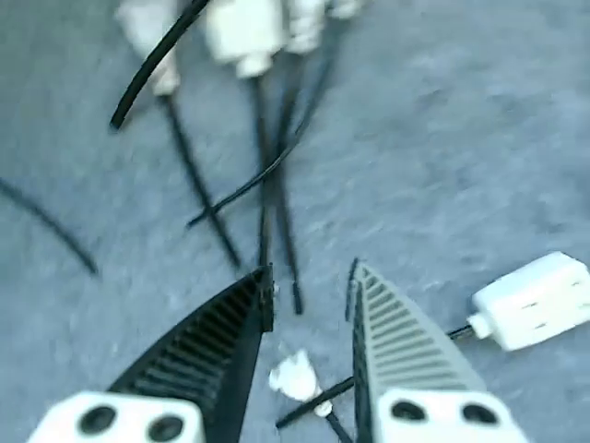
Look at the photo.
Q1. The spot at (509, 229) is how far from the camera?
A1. 204 mm

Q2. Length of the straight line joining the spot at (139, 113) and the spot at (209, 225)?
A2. 63 mm

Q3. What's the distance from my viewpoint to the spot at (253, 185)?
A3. 203 mm

